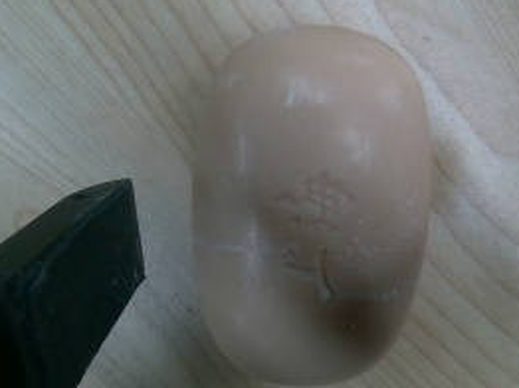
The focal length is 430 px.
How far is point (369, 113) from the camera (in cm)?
8.3
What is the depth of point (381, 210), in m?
0.095
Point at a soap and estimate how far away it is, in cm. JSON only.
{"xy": [315, 202], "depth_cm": 9.2}
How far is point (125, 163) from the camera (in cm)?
11.6
